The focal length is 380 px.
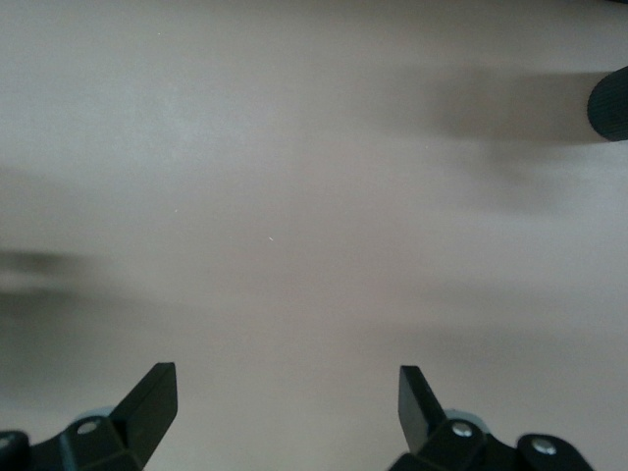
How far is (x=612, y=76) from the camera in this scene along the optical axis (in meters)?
0.50

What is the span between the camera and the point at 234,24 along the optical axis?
540 mm

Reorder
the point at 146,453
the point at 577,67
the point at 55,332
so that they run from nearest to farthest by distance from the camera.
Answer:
the point at 146,453 < the point at 577,67 < the point at 55,332

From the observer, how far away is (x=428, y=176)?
0.55m

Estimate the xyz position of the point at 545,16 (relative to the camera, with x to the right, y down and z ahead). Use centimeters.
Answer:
(31.6, -30.5, 52.0)

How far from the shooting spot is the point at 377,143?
0.55m

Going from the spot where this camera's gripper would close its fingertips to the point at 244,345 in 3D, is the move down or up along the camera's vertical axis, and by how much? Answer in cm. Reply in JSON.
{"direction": "down", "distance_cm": 11.2}

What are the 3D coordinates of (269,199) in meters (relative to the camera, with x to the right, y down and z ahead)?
(-0.070, -0.056, 0.568)

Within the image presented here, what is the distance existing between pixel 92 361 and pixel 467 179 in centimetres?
65.5

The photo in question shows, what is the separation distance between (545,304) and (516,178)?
0.20m

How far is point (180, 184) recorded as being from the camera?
572 millimetres

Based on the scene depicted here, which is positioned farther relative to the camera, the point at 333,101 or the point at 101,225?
the point at 101,225

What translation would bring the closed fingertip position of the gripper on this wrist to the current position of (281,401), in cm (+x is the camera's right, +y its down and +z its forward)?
(-4.6, 20.5, 44.4)

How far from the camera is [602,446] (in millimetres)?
591

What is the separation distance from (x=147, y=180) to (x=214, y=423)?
40.4 cm

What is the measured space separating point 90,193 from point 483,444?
2.072 feet

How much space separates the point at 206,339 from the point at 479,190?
474 mm

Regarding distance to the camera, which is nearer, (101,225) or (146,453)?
(146,453)

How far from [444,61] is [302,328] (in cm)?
44.3

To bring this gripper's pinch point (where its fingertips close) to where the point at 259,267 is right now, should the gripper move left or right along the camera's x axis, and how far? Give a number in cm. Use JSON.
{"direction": "left", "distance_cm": 7.6}

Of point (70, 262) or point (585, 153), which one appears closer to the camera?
point (585, 153)

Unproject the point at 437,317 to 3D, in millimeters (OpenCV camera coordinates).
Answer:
(184, 123, 578)

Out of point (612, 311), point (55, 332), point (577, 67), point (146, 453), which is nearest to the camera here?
point (146, 453)

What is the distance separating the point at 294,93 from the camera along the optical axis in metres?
0.55

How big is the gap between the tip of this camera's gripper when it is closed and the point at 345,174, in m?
0.43

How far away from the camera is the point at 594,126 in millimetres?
527

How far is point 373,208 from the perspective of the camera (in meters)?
0.56
